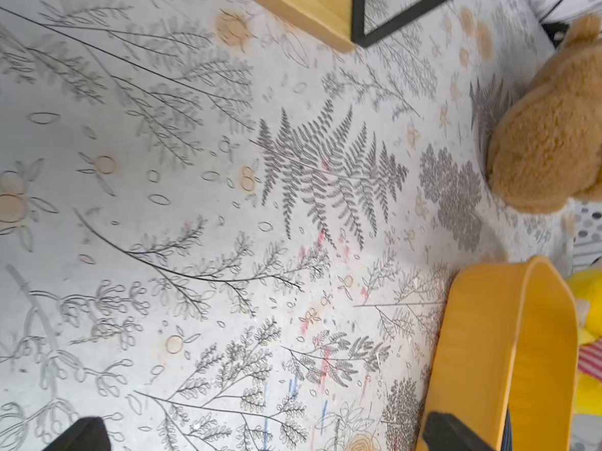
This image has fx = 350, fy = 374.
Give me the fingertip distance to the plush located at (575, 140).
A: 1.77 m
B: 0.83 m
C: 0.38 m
C
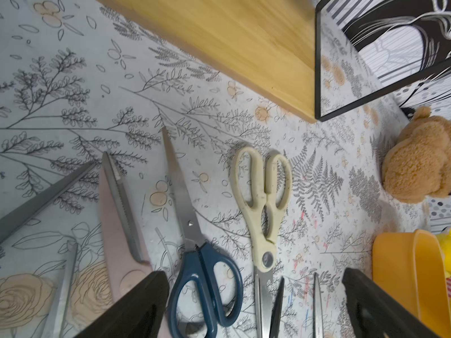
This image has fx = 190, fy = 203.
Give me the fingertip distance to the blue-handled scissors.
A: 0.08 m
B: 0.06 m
A
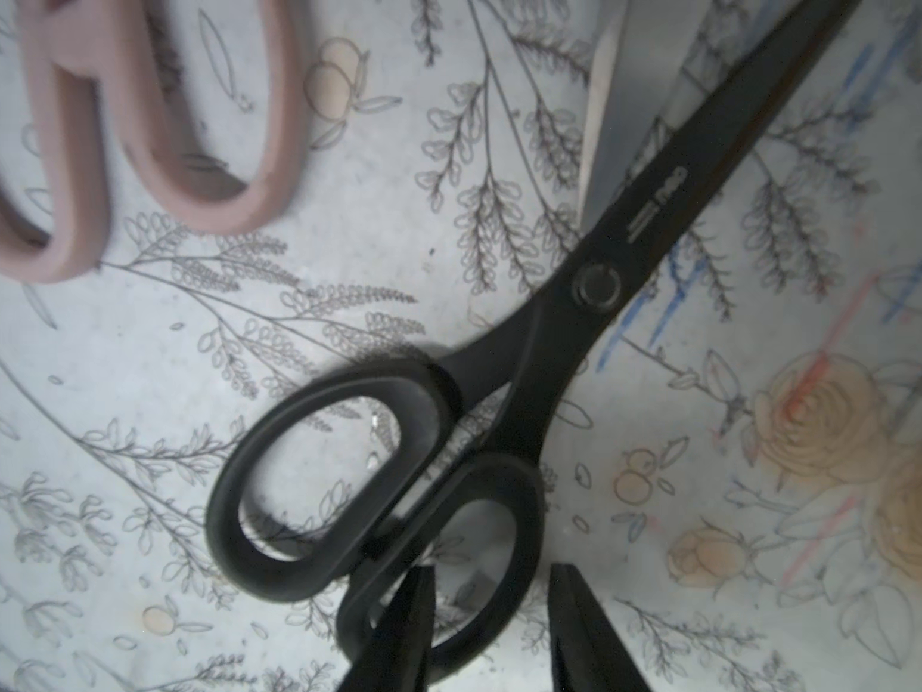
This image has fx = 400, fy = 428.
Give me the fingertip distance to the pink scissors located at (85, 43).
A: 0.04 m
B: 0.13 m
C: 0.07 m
B
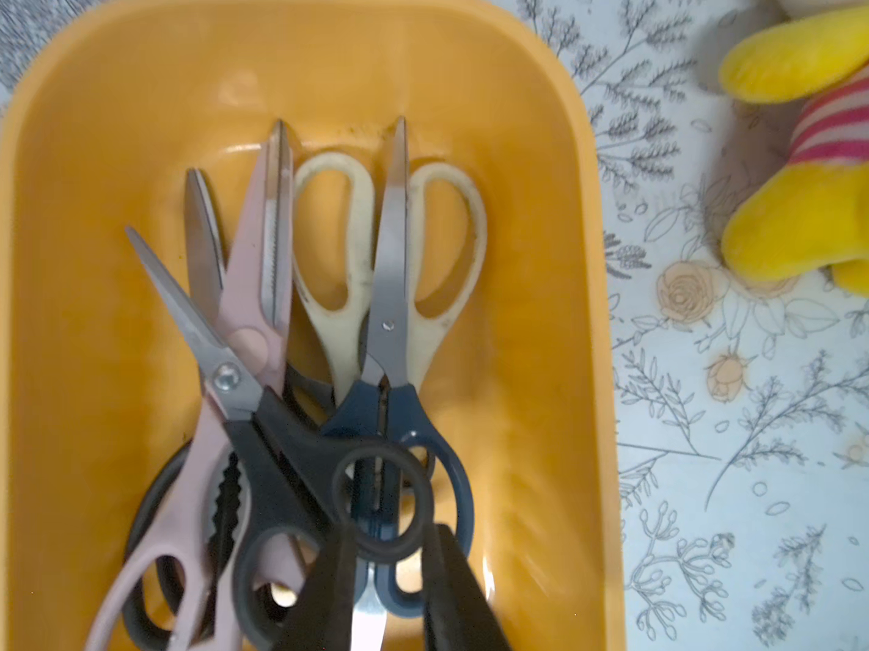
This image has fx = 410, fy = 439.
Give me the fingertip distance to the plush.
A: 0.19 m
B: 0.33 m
A
